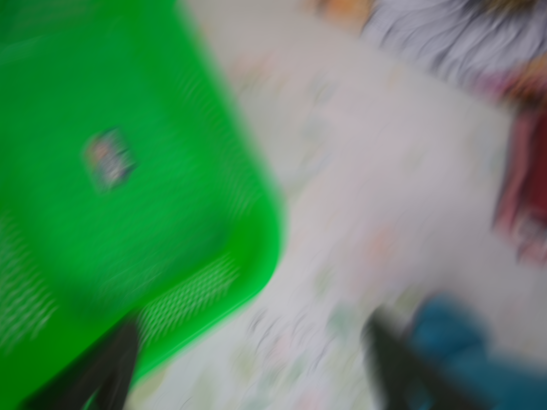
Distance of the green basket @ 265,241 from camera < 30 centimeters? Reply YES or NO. YES
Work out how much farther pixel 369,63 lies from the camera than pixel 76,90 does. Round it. 15 centimeters
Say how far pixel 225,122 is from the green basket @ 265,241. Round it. 11 centimeters
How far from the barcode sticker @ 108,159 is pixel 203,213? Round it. 13 centimeters
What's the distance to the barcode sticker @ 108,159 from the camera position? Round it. 26 centimeters
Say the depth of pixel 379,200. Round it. 37 centimeters
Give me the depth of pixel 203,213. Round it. 29 centimeters
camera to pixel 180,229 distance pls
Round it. 28 centimeters
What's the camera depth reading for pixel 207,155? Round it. 28 centimeters
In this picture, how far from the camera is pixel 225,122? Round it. 21 centimeters
